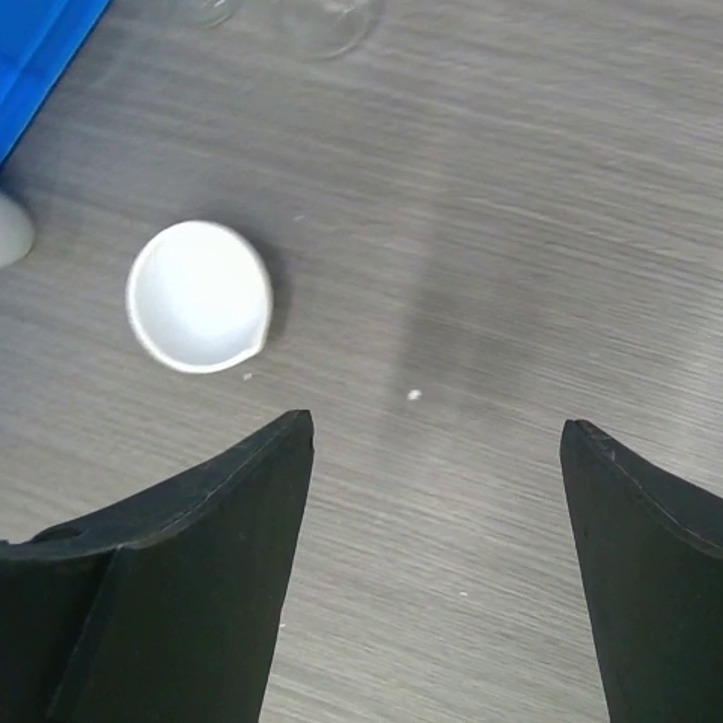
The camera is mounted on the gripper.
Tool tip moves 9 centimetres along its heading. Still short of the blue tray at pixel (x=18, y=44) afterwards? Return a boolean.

True

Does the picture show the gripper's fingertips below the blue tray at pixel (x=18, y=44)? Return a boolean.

True.

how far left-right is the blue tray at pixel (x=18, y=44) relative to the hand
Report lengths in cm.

18.1 centimetres left, approximately.

